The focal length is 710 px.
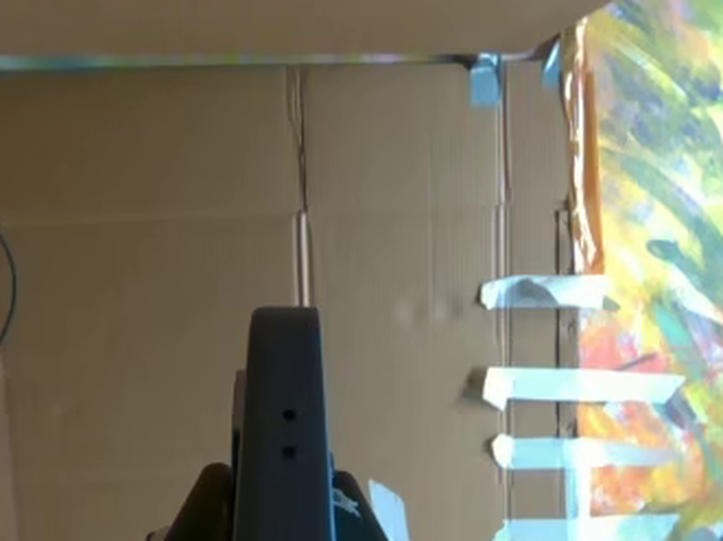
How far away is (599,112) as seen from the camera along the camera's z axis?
1.09 metres

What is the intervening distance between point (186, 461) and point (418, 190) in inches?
20.53

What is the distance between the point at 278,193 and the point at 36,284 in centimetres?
36.5

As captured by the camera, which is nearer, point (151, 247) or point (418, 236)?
point (151, 247)

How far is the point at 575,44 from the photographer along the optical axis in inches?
41.92

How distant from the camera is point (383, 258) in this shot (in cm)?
104.8

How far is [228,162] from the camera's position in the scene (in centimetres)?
98.7

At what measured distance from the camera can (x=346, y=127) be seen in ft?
3.33

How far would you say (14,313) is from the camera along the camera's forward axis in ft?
3.12

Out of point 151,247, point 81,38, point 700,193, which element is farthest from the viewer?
point 700,193

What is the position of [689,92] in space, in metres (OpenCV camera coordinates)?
(0.490, -0.270, 1.113)

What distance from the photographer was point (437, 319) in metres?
1.08

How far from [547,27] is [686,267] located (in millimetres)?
481

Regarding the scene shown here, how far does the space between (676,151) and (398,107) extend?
0.43 meters

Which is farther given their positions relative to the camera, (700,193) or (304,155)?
(700,193)

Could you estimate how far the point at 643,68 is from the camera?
43.04 inches

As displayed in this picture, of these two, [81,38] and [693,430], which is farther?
[693,430]

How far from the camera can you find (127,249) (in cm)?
97.4

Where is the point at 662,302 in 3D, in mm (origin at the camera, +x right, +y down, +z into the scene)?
(461, 48, 1145)

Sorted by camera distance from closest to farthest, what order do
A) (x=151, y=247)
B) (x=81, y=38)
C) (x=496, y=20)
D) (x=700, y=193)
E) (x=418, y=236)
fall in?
(x=81, y=38)
(x=496, y=20)
(x=151, y=247)
(x=418, y=236)
(x=700, y=193)

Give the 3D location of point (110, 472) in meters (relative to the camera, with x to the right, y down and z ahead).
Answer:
(-0.367, 0.294, 1.010)

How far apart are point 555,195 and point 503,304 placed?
180 mm

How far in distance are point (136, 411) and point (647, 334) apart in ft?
2.57
